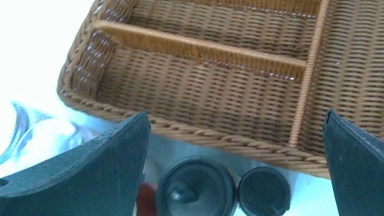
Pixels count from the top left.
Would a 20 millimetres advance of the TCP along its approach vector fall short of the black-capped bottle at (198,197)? no
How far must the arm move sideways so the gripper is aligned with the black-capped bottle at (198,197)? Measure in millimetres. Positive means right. -28
